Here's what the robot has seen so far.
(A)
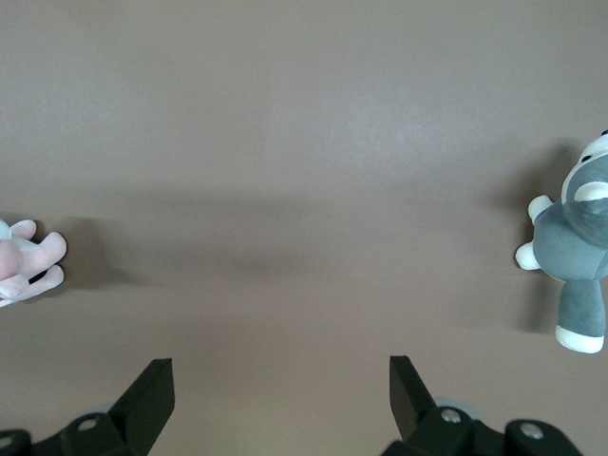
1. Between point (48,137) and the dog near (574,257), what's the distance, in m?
0.770 meters
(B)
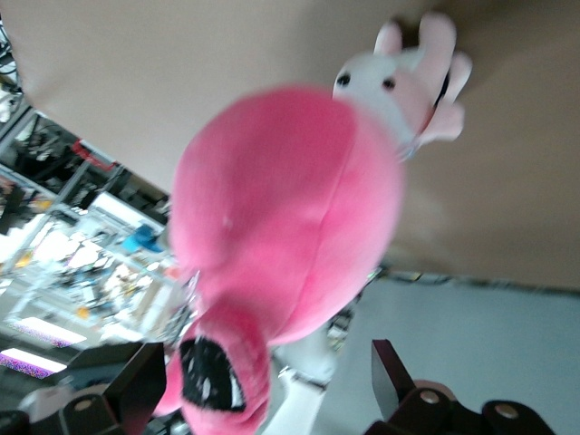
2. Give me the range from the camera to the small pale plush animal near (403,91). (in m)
0.319 meters
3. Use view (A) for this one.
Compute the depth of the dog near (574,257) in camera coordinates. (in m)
0.466 meters
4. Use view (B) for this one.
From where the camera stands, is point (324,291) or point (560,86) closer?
Point (324,291)
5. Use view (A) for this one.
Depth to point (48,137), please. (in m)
0.564 meters
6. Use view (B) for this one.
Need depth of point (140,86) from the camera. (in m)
0.778 meters
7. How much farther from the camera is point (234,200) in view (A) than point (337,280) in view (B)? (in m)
0.324 meters
